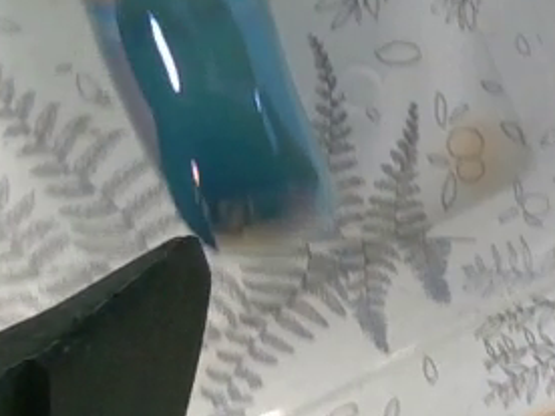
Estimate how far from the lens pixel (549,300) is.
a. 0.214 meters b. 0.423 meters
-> a.
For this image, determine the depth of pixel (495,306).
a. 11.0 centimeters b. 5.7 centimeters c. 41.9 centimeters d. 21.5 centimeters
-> d.
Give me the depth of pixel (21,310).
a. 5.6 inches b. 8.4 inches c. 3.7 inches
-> b.
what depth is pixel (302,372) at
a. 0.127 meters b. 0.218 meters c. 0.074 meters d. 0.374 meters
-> b.
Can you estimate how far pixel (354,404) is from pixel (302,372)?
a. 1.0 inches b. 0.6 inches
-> b.
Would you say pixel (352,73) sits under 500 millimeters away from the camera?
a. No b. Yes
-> b.
